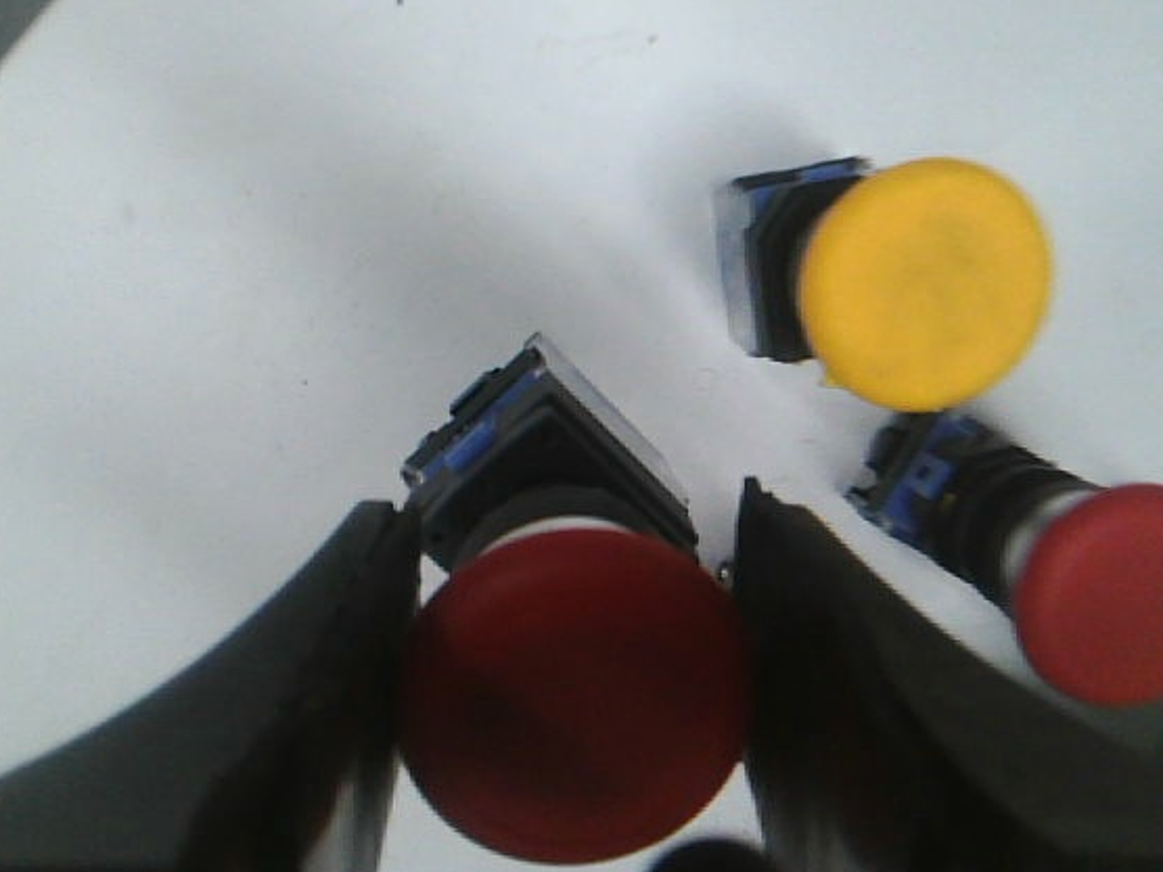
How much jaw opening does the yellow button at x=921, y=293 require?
roughly 1.5 in
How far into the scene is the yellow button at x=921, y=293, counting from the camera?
roughly 6.0 in
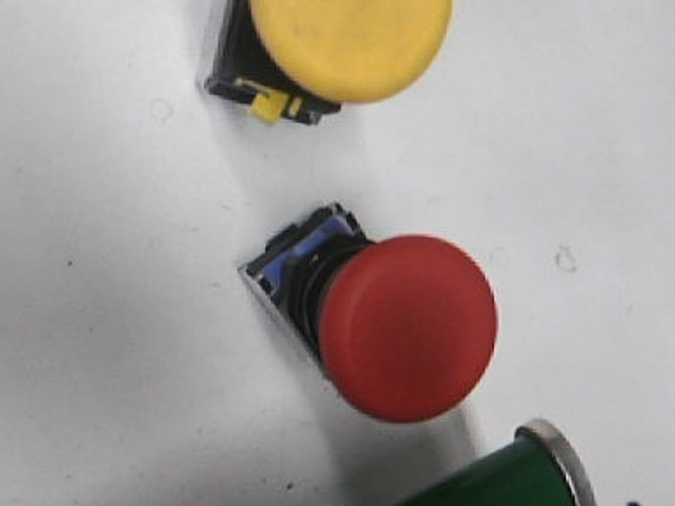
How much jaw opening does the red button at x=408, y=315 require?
roughly 1.5 in
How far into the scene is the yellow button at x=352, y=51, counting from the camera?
roughly 6.2 in
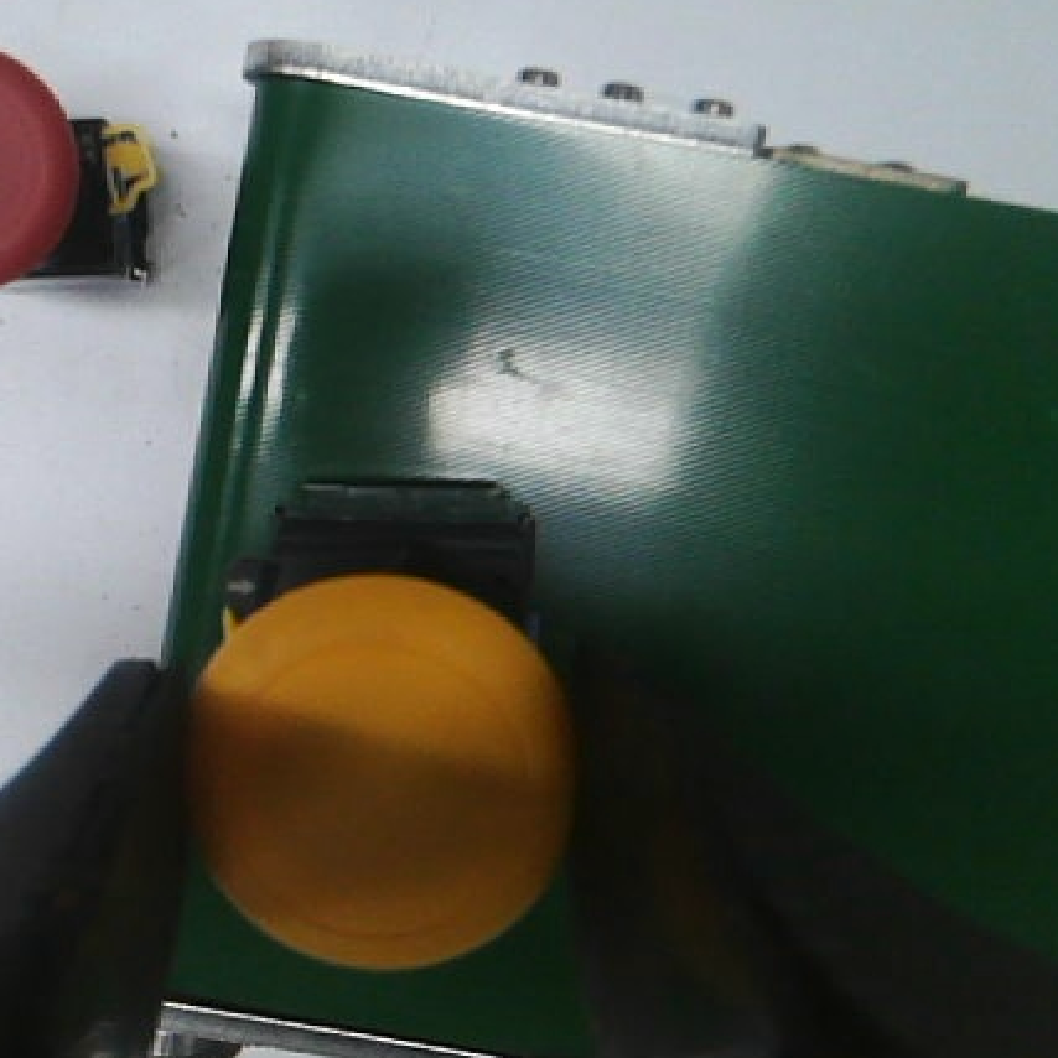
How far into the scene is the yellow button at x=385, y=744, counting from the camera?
roughly 4.6 in
